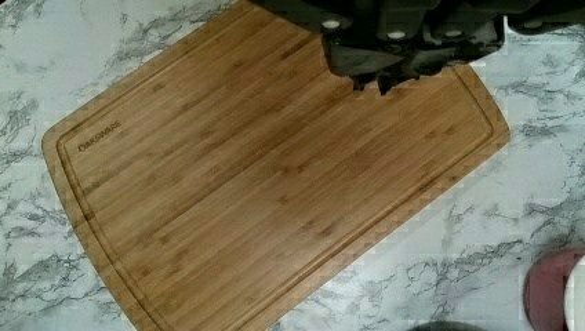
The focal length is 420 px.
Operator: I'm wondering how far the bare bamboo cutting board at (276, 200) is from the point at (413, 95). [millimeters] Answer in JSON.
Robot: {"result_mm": 176}
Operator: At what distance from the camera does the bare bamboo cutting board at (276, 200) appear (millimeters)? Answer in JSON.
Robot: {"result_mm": 419}
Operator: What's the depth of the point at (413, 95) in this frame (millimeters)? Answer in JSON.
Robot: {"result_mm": 437}
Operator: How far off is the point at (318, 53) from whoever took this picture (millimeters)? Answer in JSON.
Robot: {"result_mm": 451}
